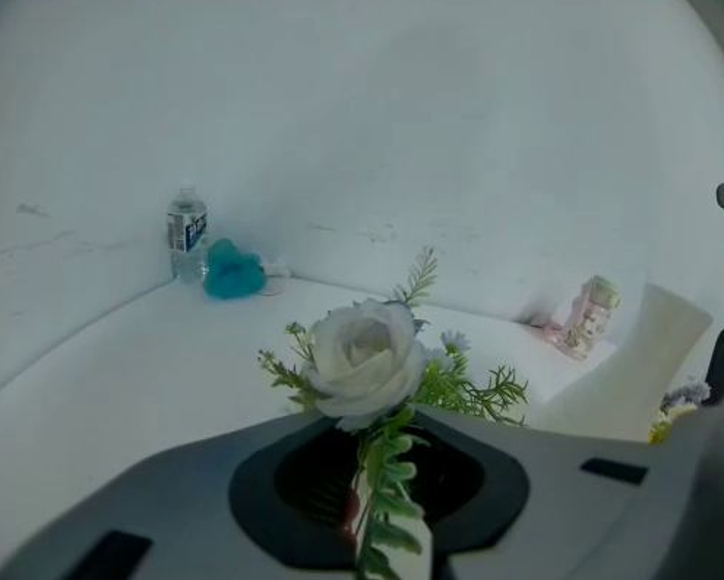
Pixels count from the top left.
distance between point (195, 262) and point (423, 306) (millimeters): 482
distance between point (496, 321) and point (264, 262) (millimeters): 558
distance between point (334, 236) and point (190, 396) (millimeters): 378
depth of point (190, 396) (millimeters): 182
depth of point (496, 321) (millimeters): 471
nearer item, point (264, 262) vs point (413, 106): point (413, 106)
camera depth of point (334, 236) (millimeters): 464
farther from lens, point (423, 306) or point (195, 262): point (423, 306)
